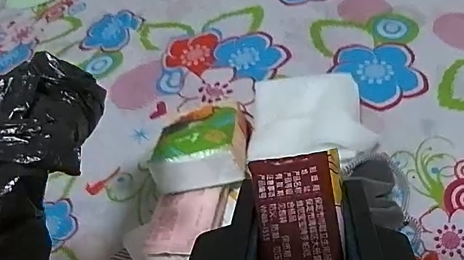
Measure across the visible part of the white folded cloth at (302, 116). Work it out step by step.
Physical span ≈ 7.2 cm
Endpoints: (253, 115), (361, 119)
Apparent span = sqrt((361 - 253)^2 + (119 - 115)^2) = 108 px
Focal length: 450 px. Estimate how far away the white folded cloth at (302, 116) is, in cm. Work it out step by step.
Depth = focal length * physical span / apparent span = 450 * 7.2 / 108 = 30.0 cm
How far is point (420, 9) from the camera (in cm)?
42.7
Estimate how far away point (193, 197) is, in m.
0.25
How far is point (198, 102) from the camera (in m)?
0.35
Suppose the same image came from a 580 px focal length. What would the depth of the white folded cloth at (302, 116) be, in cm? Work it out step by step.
Depth = focal length * physical span / apparent span = 580 * 7.2 / 108 = 38.7 cm
